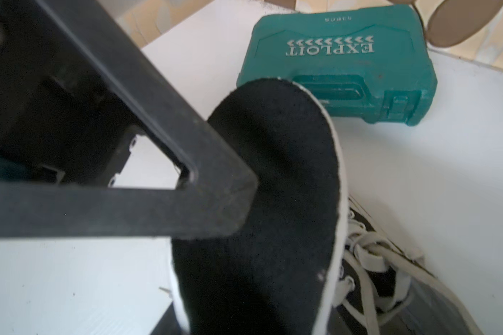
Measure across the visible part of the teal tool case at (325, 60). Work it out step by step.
True size: about 24.2 cm
Endpoints: (246, 55), (432, 67)
Size in pixels = sqrt((432 - 246)^2 + (67 - 55)^2) = 186 px
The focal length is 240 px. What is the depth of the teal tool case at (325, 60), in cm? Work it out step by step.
Depth = focal length * true size / size in pixels = 240 * 24.2 / 186 = 31.2 cm
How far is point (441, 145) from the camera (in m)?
0.29
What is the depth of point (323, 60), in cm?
33.3
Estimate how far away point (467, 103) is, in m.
0.32
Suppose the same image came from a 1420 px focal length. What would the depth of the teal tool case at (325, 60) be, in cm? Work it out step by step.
Depth = focal length * true size / size in pixels = 1420 * 24.2 / 186 = 184.8 cm
